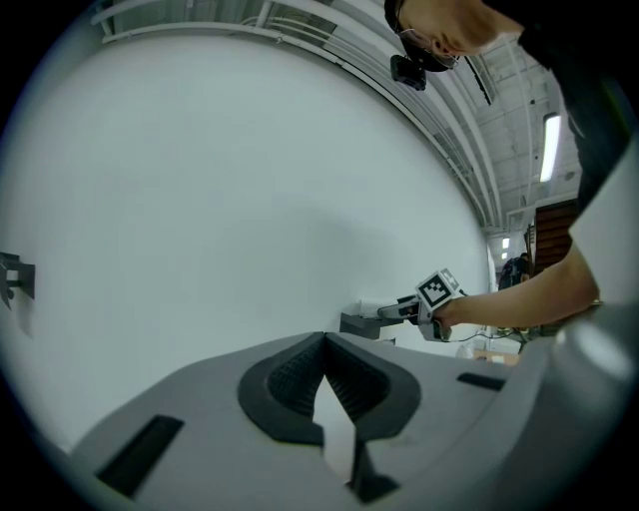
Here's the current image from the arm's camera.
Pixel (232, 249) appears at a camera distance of 11.1 in.
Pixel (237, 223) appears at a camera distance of 11.4 in.
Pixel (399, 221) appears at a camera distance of 22.2 in.
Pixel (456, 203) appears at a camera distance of 47.1 in.
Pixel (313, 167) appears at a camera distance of 15.7 in.
